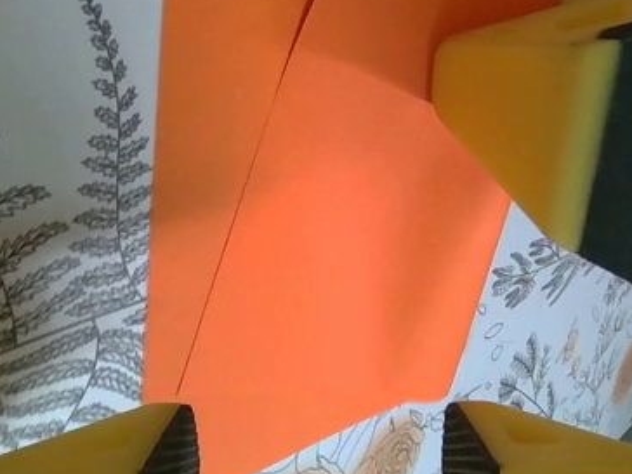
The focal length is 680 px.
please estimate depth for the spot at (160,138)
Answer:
103mm.
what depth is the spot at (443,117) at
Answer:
129mm.
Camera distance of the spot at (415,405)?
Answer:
193mm.
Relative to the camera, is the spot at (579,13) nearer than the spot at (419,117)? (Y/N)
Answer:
Y.
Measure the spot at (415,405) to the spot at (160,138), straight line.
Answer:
121mm.
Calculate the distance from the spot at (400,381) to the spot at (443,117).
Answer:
76mm.
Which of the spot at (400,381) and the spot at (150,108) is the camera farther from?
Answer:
The spot at (400,381).
